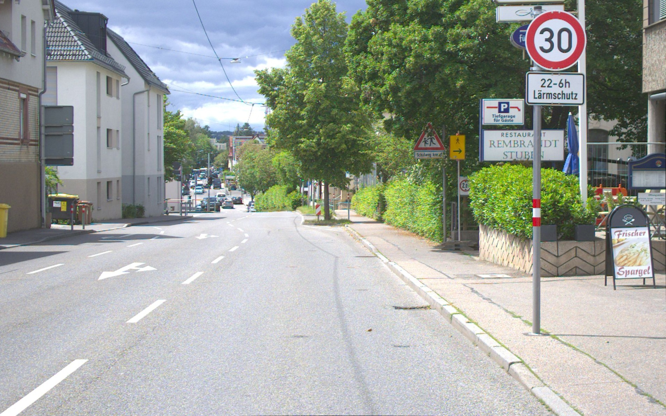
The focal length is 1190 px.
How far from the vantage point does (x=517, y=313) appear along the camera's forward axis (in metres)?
14.4

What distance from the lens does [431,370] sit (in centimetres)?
1046

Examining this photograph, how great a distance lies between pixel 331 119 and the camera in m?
58.5

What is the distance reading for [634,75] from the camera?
27.9 m

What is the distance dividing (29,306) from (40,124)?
95.9 feet

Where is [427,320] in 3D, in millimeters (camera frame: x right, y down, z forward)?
(1192, 1434, 14661)

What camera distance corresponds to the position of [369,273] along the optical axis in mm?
23344

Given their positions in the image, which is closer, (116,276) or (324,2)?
(116,276)

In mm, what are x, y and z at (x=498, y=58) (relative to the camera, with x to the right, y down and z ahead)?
(3960, -3420, 28115)

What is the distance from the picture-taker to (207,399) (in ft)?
29.2

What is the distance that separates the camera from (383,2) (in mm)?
29570

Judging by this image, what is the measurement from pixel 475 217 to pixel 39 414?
23.4m

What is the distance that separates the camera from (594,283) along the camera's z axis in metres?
18.3

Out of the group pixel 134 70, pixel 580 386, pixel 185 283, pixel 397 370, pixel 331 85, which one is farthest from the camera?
pixel 134 70

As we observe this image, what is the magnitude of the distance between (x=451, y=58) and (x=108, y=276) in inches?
408

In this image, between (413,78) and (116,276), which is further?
(413,78)

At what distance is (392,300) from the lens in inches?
688

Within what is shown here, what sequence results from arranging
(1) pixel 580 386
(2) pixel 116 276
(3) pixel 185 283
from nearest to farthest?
(1) pixel 580 386 < (3) pixel 185 283 < (2) pixel 116 276

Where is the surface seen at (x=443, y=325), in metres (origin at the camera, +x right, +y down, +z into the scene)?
(1.34, 1.43, 14.14)

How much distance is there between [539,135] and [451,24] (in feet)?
13.1

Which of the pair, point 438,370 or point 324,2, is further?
point 324,2

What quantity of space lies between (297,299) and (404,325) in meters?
3.48

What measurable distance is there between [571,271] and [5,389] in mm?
12017
